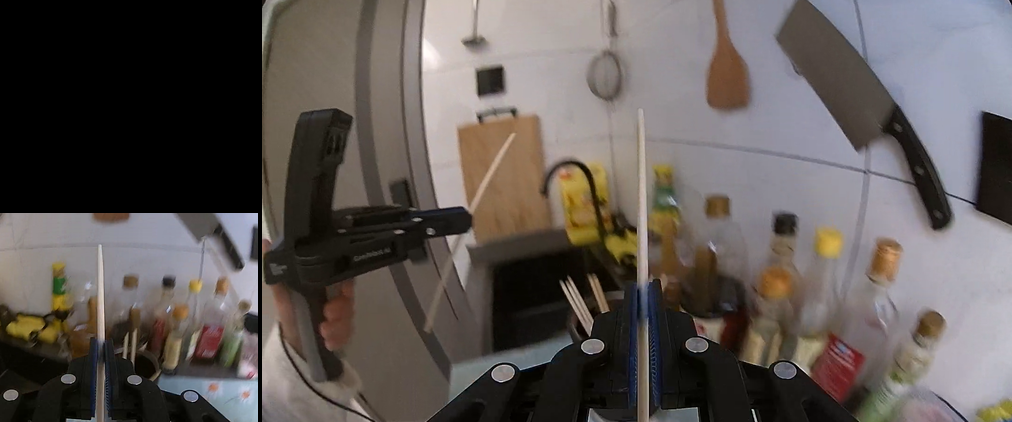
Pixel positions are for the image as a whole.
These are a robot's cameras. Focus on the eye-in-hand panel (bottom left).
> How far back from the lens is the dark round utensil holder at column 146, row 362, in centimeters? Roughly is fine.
~33 cm.
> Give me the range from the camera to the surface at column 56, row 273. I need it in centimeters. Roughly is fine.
~47 cm.
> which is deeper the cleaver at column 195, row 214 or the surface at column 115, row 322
The surface at column 115, row 322.
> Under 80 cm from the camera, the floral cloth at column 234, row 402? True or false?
True.
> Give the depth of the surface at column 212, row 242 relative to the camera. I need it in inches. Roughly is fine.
~15 in.
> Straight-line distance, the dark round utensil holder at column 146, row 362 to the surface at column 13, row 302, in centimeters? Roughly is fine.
~62 cm.
